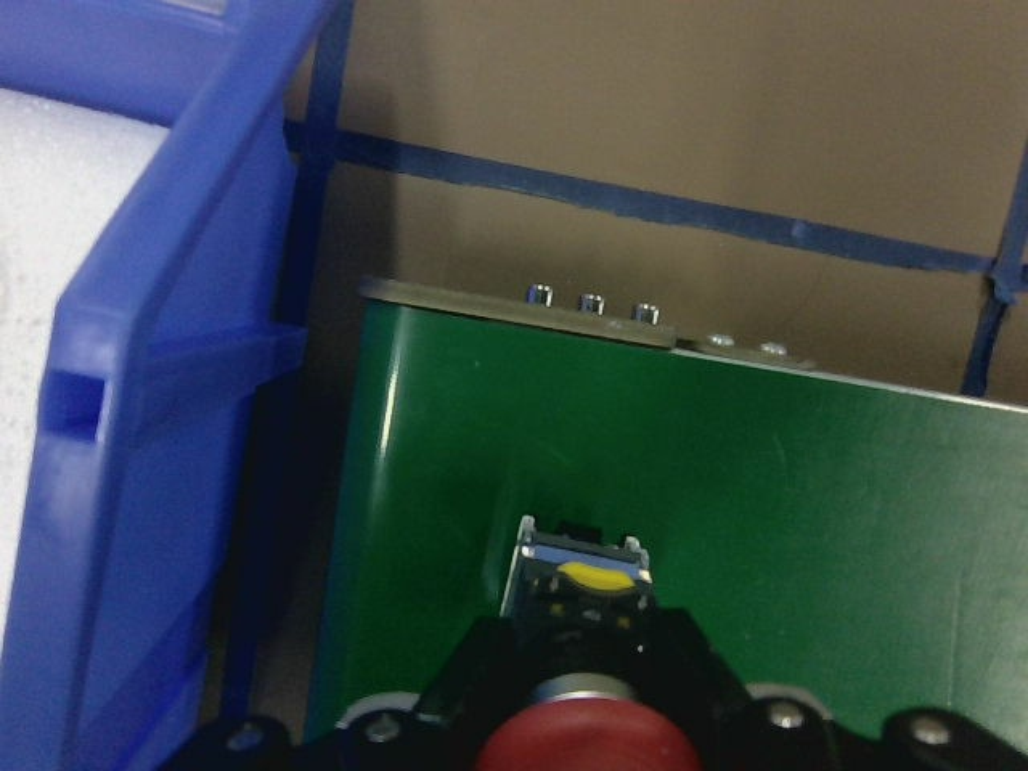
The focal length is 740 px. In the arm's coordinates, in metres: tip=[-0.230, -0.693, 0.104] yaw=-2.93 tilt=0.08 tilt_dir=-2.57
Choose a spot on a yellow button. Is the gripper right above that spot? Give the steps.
Yellow button: at (601, 579)
Spot straight below the gripper: (532, 525)
Offset right in the image ≈ 0.005 m
Offset up in the image ≈ 0.017 m (measured parallel to the ground, though from here the point appears below the landing spot)
Image right, in the arm's axes = (cos(yaw), sin(yaw)) = (cos(-2.93), sin(-2.93)) = (-0.978, -0.210)
Image up, in the arm's axes = (-sin(yaw), cos(yaw)) = (0.210, -0.978)
Move = offset right × image right + offset up × image up = 0.005 × (-0.978, -0.210) + 0.017 × (0.210, -0.978) = (-0.001, -0.018) m
Goal = tip + move = (-0.230, -0.693) + (-0.001, -0.018) = (-0.231, -0.711) m
Distance to move = √((-0.001)² + (-0.018)²) = 0.018 m
Lined up (within 0.02 m)? 0.018 < 0.02, so yes
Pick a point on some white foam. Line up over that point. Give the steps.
White foam: at (73, 161)
Spot straight below the gripper: (532, 525)
Offset right in the image ≈ -0.134 m
Offset up in the image ≈ 0.121 m
Image right, in the arm's axes = (cos(yaw), sin(yaw)) = (cos(-2.93), sin(-2.93)) = (-0.978, -0.210)
Image up, in the arm's axes = (-sin(yaw), cos(yaw)) = (0.210, -0.978)
Move = offset right × image right + offset up × image up = -0.134 × (-0.978, -0.210) + 0.121 × (0.210, -0.978) = (0.156, -0.090) m
Goal = tip + move = (-0.230, -0.693) + (0.156, -0.090) = (-0.074, -0.783) m
Distance to move = √(0.156² + (-0.090)²) = 0.180 m
Already lined up (within 0.02 m)? 0.180 ≥ 0.02, so no
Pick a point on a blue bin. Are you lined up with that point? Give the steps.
Blue bin: at (166, 341)
Spot straight below the gripper: (532, 525)
Offset right in the image ≈ -0.082 m
Offset up in the image ≈ 0.069 m
Image right, in the arm's axes = (cos(yaw), sin(yaw)) = (cos(-2.93), sin(-2.93)) = (-0.978, -0.210)
Image up, in the arm's axes = (-sin(yaw), cos(yaw)) = (0.210, -0.978)
Move = offset right × image right + offset up × image up = -0.082 × (-0.978, -0.210) + 0.069 × (0.210, -0.978) = (0.095, -0.050) m
Goal = tip + move = (-0.230, -0.693) + (0.095, -0.050) = (-0.135, -0.743) m
Distance to move = √(0.095² + (-0.050)²) = 0.107 m
Lined up (within 0.02 m)? 0.107 ≥ 0.02, so no
